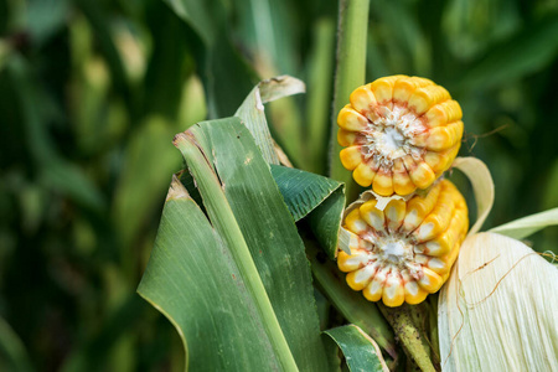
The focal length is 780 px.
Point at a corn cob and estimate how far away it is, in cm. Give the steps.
Location: (404, 244)
Opposite edges: (349, 284), (464, 202)
Apparent size = √((464 - 349)² + (284 - 202)²) = 141 px
Real size ≈ 5.8 cm
Distance = focal length · real size / apparent size = 780 · 5.8 / 141 = 32.1 cm
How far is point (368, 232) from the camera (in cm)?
32.3
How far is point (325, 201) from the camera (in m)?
0.31
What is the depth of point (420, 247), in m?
0.32
